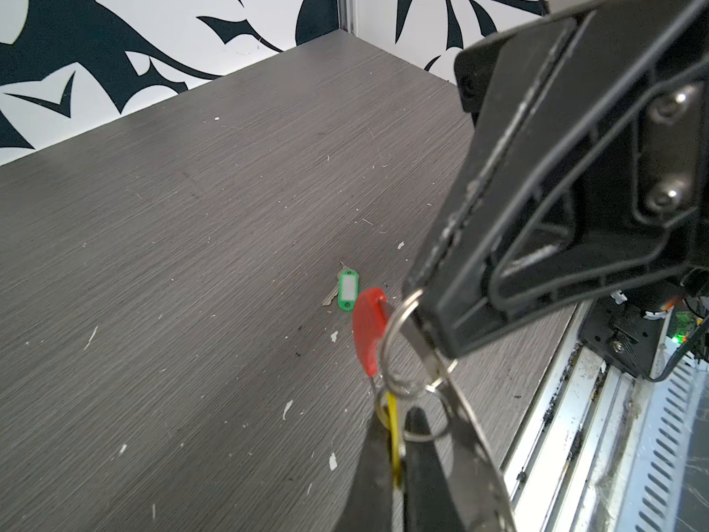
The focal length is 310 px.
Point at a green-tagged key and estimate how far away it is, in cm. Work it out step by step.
Position in the image: (351, 277)
Opposite edges: (347, 311), (349, 268)
Apparent span = √((349 - 347)² + (311 - 268)²) = 43 px
Physical span ≈ 4.8 cm
Distance from the camera = focal length × physical span / apparent span = 310 × 4.8 / 43 = 34.6 cm
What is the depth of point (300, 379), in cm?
30.8
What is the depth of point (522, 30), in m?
0.09
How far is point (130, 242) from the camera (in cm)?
38.3
